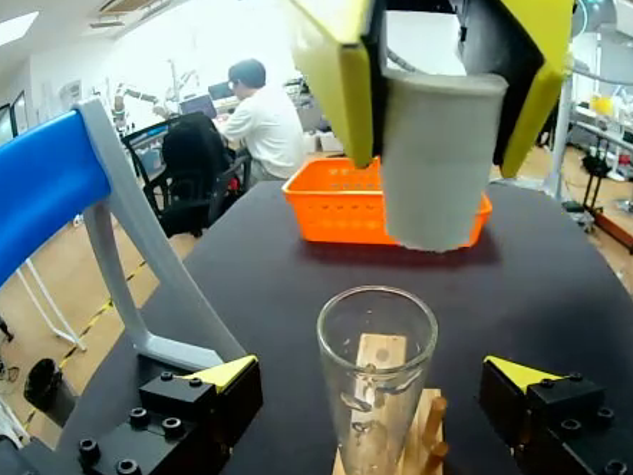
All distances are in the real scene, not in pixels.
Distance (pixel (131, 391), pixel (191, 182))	1.2m
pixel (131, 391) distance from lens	0.3m
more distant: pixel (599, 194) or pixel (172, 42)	pixel (172, 42)
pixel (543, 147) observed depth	3.4m
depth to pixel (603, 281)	0.3m
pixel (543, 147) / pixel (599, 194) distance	1.6m
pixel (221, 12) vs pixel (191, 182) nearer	pixel (191, 182)
